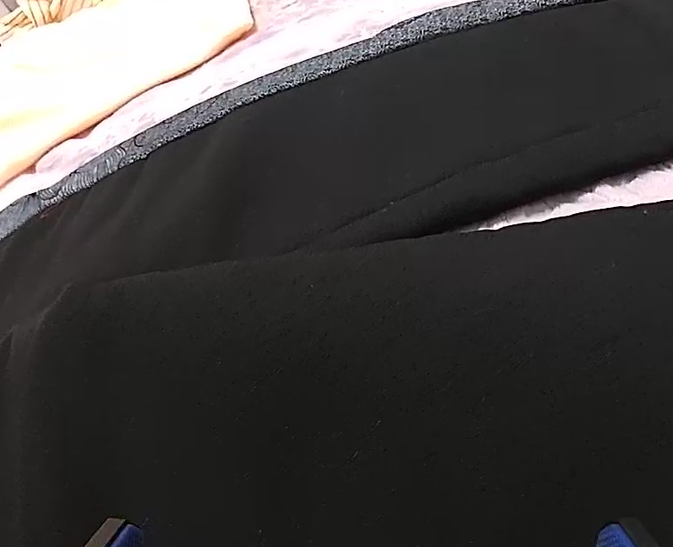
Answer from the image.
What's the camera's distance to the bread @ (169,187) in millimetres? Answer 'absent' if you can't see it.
absent

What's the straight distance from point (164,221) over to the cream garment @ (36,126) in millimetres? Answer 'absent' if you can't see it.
393 millimeters

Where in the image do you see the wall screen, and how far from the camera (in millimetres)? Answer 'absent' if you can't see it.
absent

